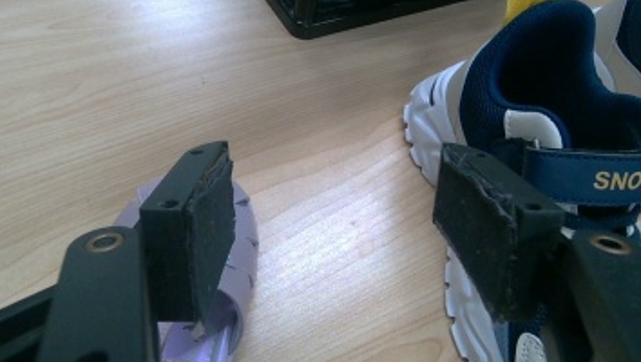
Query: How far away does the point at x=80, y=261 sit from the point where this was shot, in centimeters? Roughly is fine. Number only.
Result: 7
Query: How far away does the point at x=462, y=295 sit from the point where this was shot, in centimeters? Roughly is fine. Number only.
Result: 20
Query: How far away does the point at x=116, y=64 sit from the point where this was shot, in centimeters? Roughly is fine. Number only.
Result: 26
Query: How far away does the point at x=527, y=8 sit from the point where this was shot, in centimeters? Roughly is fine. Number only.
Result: 19
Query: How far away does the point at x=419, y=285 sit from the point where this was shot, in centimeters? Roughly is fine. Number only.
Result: 21
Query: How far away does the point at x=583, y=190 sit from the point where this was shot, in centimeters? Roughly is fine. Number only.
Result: 15
